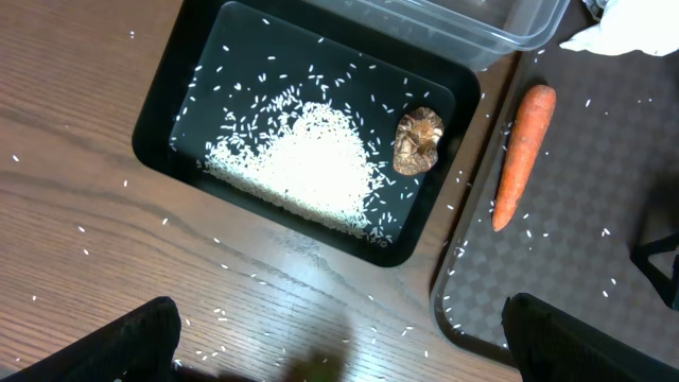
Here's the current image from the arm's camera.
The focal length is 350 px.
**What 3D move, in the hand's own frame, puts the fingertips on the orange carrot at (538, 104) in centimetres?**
right by 17.3 cm / up by 0.8 cm / forward by 23.3 cm

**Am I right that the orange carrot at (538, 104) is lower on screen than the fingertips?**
no

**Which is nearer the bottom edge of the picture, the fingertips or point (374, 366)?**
point (374, 366)

